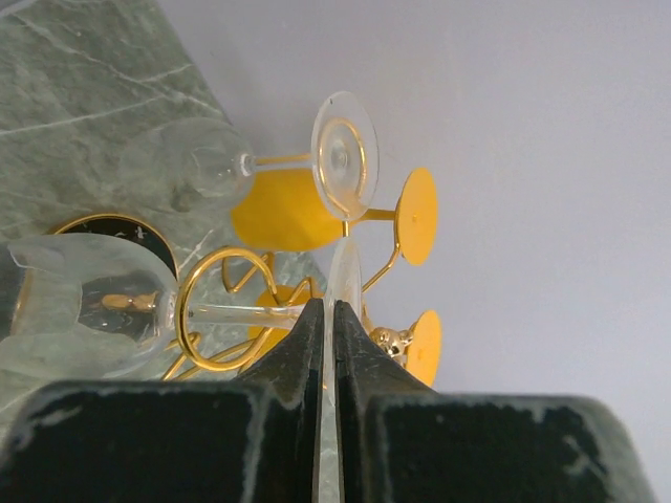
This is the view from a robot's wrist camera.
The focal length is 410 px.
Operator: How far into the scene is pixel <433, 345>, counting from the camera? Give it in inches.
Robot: 14.1in.
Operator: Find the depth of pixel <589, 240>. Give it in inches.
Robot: 16.8in.
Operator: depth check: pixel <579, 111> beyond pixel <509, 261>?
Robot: No.
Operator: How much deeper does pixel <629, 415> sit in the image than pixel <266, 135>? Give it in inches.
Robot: 4.2in.
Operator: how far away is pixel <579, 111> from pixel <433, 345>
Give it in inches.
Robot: 9.1in.
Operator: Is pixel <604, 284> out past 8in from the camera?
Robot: Yes.
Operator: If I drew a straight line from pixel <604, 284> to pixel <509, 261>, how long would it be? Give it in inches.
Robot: 4.1in.
